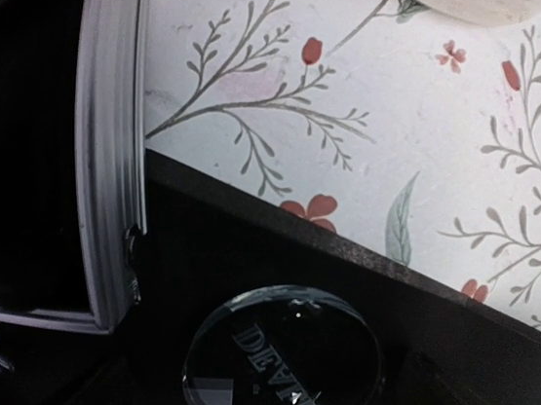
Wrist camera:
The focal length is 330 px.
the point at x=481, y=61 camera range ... 0.086 meters
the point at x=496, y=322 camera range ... 0.089 meters
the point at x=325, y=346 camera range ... 0.090 meters
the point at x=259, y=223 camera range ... 0.088 meters
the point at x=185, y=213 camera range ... 0.086 meters
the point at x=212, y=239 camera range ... 0.088 meters
